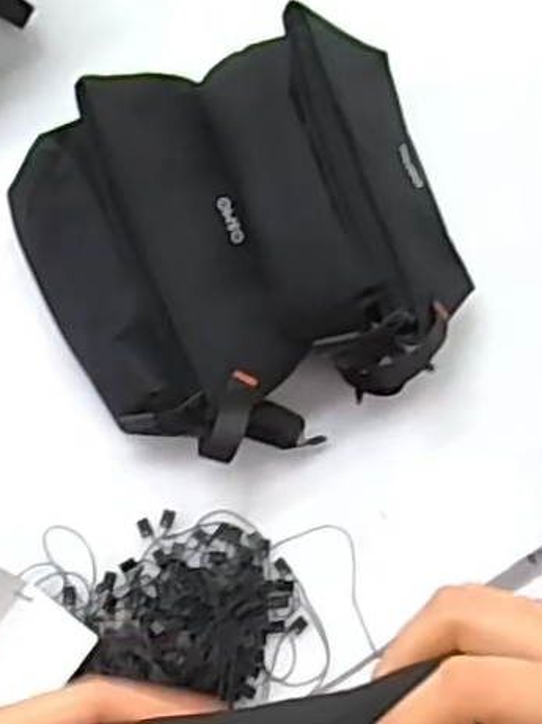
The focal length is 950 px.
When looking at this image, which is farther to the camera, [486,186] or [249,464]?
[486,186]

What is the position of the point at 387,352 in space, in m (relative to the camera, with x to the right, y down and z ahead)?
(0.063, -0.005, 0.534)

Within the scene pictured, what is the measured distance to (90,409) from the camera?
1.776 ft

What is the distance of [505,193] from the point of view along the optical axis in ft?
2.098

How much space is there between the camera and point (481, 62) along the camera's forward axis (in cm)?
67.3

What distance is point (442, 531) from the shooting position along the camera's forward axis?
1.833 feet

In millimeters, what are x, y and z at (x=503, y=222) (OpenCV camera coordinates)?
(146, -87, 630)

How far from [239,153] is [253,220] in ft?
0.116

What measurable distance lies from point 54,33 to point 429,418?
0.324 m

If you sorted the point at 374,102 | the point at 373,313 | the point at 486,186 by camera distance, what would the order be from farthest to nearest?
the point at 486,186 > the point at 374,102 > the point at 373,313

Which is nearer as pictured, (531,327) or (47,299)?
(47,299)

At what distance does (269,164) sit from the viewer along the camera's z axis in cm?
50.8

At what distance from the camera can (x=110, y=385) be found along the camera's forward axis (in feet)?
1.709

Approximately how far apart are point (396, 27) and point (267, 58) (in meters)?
0.202

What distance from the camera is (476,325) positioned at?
23.59 inches

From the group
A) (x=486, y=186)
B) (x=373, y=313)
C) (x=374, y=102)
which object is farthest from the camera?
(x=486, y=186)

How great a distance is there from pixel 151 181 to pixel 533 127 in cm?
27.3

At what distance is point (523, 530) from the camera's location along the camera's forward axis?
1.851 ft

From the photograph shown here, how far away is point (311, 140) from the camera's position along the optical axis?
52.4 cm

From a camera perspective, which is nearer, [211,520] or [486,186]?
[211,520]

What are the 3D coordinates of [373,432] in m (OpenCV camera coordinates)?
(0.059, 0.042, 0.565)

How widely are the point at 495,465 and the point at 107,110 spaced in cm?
30.1

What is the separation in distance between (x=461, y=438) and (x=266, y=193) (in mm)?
187
